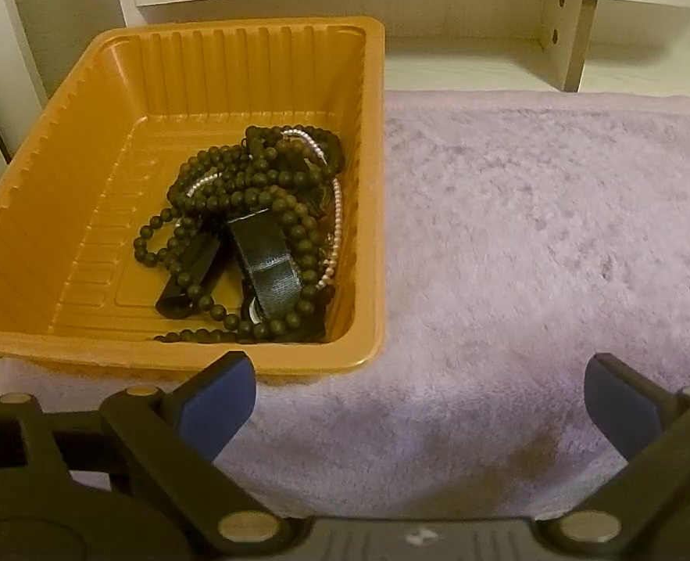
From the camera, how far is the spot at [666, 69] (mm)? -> 443
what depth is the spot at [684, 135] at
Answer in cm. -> 37.0
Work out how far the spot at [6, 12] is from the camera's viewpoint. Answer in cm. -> 42.2
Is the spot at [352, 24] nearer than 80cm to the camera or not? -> Yes.
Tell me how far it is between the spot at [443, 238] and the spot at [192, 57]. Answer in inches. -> 8.5
